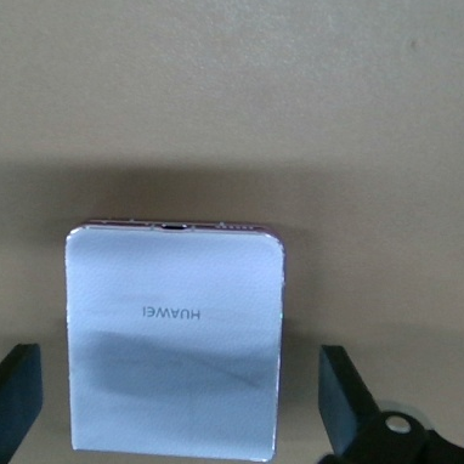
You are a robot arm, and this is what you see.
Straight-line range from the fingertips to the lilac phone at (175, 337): 1 centimeter.
